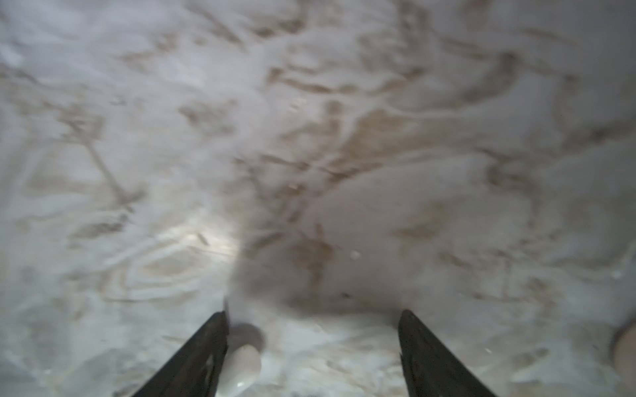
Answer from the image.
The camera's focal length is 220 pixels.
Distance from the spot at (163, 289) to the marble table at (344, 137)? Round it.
0.10 m
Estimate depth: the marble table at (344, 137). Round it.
0.08 m
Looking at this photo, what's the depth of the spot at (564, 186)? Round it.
0.08 m
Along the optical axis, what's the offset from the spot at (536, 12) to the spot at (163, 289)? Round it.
0.02 m
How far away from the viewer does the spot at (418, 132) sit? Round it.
0.08 m
